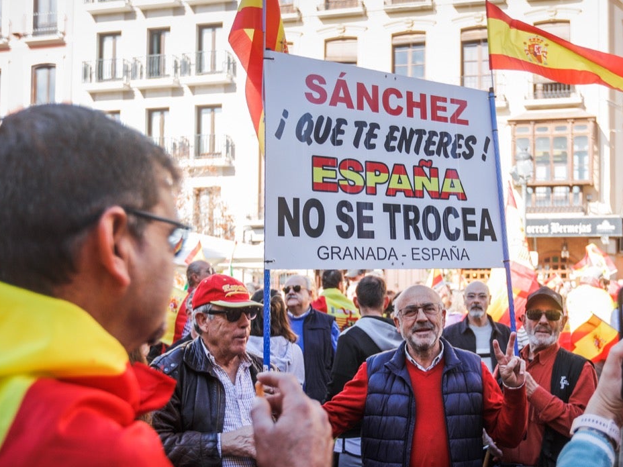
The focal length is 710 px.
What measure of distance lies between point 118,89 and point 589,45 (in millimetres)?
18545

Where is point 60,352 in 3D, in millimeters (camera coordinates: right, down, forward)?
(-372, 180, 1109)

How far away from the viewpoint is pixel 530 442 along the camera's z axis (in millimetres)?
4070

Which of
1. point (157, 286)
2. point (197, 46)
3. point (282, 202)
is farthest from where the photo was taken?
point (197, 46)

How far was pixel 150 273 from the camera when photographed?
1388mm

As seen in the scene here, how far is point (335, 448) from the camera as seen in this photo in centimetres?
539

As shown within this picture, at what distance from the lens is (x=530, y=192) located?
23.9 meters

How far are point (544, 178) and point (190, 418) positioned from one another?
72.3 ft

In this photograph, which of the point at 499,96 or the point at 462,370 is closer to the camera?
the point at 462,370

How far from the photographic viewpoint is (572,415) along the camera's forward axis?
395cm

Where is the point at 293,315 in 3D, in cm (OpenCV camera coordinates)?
(-16, 79, 682)

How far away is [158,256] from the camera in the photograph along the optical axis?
4.57 ft

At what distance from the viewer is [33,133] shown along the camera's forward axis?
1.32 meters

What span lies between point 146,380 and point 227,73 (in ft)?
93.3

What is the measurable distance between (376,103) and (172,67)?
91.3 ft

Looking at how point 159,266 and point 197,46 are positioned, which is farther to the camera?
point 197,46

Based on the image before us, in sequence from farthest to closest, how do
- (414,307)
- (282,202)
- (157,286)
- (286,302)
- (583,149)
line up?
(583,149), (286,302), (414,307), (282,202), (157,286)

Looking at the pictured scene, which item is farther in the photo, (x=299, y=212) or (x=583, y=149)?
(x=583, y=149)

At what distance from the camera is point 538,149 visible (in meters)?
23.8

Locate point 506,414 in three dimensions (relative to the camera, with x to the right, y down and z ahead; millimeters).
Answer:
(972, 907, 3411)

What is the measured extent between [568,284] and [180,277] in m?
8.93

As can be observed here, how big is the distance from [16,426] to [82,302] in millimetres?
304

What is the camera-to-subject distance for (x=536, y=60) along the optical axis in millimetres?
4627
